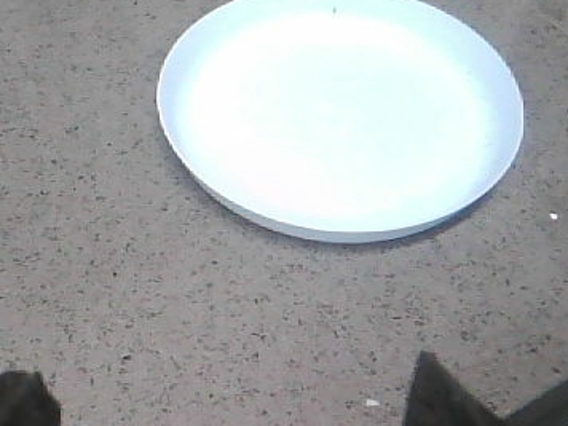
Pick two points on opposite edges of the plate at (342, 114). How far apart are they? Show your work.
Actual size ≈ 17.8 cm
Opposite edges: (160, 113), (522, 113)
Size in pixels = 522 - 160 = 362 px
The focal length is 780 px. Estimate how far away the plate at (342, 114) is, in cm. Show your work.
Distance from the camera = focal length * actual size / size in pixels = 780 * 17.8 / 362 = 38.4 cm
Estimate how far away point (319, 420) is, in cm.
30.3
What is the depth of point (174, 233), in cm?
35.7
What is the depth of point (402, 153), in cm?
38.6
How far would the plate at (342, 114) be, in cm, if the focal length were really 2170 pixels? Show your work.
Distance from the camera = focal length * actual size / size in pixels = 2170 * 17.8 / 362 = 106.7 cm
